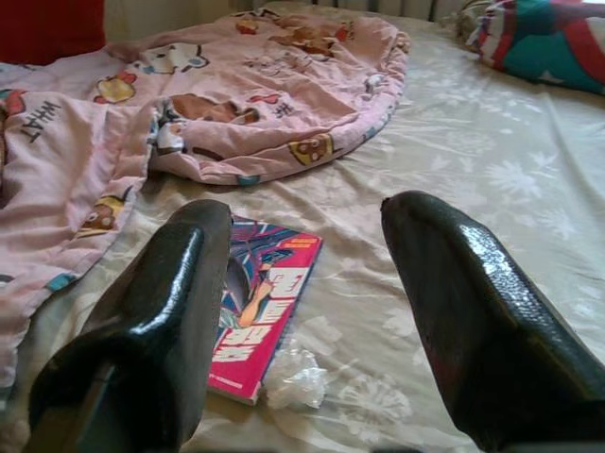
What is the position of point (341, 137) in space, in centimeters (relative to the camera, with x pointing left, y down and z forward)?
(-6.5, -13.0, 56.9)

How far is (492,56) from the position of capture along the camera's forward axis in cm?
89.1

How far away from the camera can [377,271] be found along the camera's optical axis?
1.321 feet

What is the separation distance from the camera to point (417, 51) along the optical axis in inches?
38.16

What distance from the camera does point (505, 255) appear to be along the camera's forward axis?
6.5 centimetres

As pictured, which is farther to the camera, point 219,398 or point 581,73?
point 581,73

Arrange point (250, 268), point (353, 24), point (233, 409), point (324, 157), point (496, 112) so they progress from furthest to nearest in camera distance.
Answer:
point (353, 24) → point (496, 112) → point (324, 157) → point (250, 268) → point (233, 409)

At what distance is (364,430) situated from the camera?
28.4 cm

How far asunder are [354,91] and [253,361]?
583mm

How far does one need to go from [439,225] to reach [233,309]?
30.1 centimetres

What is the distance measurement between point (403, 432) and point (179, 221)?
28.2 centimetres

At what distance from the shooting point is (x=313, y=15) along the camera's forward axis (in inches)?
42.09

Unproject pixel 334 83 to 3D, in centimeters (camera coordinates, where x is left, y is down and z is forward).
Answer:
(-7.1, -28.0, 75.3)

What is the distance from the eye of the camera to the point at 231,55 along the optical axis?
84.5 cm

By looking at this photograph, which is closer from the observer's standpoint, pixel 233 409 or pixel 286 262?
pixel 233 409

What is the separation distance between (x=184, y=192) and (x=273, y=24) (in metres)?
0.75

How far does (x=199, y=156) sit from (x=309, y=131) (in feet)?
0.52

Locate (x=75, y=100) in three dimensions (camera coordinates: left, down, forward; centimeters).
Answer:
(30.6, -16.8, 51.3)

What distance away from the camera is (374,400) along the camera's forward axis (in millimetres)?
300

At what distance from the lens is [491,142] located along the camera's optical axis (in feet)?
2.08

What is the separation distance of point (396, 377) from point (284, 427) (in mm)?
102

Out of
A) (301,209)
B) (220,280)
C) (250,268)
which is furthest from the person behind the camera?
(301,209)

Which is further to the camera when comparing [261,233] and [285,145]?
[285,145]
